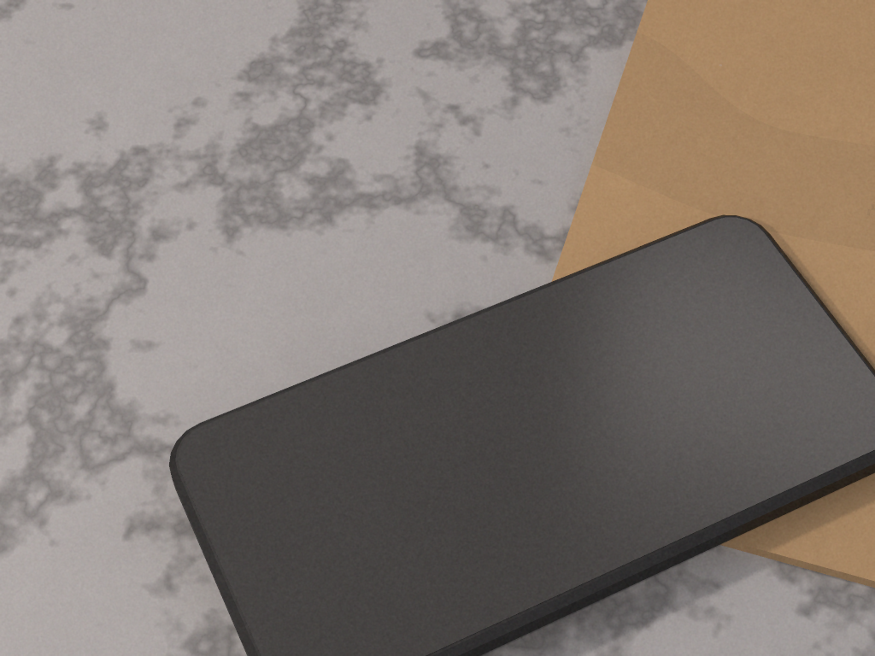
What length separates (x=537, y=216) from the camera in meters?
0.346

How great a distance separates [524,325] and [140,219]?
0.096m

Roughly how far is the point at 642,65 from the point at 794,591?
5.56 inches

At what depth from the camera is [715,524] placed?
28.9 cm

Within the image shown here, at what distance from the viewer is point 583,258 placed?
1.102 feet

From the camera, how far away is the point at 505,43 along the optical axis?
0.378 meters

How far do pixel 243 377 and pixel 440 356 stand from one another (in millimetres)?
44

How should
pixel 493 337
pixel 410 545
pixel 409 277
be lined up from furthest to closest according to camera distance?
pixel 409 277 > pixel 493 337 > pixel 410 545

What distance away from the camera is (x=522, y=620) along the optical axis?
0.915ft

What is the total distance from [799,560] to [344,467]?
0.301 feet

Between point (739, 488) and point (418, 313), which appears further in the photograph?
point (418, 313)

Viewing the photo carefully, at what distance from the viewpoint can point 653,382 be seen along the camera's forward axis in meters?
0.307

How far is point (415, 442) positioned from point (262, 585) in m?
0.042

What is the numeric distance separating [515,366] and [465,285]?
0.032 m

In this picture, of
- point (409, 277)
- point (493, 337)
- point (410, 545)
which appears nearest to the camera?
point (410, 545)

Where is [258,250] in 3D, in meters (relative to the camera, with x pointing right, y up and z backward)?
(-0.041, 0.018, -0.341)

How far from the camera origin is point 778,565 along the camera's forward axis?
296 millimetres

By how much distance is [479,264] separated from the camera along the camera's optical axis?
33.8 centimetres

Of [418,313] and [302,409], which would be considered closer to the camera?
[302,409]

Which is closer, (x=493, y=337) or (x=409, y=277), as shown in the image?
(x=493, y=337)

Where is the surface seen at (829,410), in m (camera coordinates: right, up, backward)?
(0.080, -0.017, -0.303)

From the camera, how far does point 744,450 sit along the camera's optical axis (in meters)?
0.298

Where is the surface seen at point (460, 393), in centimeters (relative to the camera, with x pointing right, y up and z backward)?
(0.5, -1.3, -30.6)
